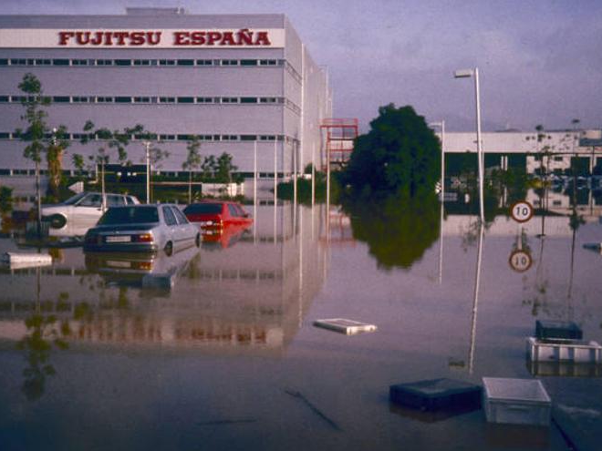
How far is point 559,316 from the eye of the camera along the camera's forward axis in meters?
11.4

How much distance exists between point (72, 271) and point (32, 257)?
176 cm

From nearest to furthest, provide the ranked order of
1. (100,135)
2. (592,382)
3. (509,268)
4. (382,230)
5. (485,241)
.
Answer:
1. (592,382)
2. (509,268)
3. (485,241)
4. (382,230)
5. (100,135)

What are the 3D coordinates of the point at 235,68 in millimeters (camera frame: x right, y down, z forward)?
(-5852, -14070, 69184)

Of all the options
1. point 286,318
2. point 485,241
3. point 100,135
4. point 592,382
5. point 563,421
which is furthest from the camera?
point 100,135

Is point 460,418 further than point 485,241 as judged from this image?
No

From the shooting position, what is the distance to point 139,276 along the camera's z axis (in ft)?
50.3

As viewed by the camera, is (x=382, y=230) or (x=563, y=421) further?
(x=382, y=230)

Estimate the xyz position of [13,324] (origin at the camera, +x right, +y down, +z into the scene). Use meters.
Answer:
(-3.84, 1.33, 10.22)

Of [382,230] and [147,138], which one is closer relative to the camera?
[382,230]

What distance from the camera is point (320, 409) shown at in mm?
6612

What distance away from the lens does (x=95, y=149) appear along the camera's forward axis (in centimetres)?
6954

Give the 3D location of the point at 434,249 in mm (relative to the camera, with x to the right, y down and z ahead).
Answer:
(3701, 657, 21525)

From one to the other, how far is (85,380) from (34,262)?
10.4 meters

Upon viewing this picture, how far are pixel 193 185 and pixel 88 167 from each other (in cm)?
942

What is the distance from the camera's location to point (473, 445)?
19.0 ft

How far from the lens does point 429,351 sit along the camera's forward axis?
354 inches

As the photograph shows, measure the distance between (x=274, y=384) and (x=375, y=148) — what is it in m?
65.3

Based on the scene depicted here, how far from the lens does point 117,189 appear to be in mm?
62973

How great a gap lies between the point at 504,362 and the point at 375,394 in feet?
6.81

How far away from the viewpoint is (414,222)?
111 feet

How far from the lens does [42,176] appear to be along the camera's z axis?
2728 inches

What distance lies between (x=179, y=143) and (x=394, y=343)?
62.3 metres
